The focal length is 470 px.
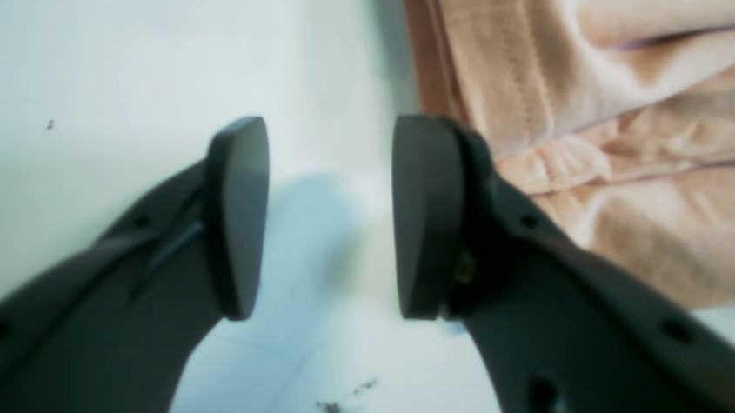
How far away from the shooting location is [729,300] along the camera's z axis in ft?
0.49

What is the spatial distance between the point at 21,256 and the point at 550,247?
0.16 m

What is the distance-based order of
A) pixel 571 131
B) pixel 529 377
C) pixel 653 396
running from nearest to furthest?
1. pixel 653 396
2. pixel 529 377
3. pixel 571 131

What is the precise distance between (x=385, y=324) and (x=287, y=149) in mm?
62

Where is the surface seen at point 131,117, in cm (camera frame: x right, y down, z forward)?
(-7.7, -2.9, 14.8)

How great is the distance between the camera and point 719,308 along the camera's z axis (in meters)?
0.15

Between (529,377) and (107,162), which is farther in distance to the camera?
(107,162)

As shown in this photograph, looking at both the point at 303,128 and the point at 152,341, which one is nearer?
the point at 152,341

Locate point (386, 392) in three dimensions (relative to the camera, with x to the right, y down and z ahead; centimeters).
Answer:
(0.5, 5.6, 14.7)

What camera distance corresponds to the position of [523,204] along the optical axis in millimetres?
88

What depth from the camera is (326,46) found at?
150mm

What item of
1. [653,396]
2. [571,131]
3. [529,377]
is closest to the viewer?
[653,396]

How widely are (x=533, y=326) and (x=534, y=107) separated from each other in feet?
0.26

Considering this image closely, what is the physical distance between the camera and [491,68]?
0.14 metres

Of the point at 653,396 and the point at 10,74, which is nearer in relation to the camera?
the point at 653,396

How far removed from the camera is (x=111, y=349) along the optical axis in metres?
0.07

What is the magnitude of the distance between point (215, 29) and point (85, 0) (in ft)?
0.15

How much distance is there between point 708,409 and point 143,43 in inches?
6.46

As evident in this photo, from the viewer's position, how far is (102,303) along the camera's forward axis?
65mm

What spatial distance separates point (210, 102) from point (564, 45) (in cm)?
10.9

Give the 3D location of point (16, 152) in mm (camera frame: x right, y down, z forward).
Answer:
(-115, -18, 148)

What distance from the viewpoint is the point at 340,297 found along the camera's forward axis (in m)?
0.15

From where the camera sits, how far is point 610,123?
0.15 m
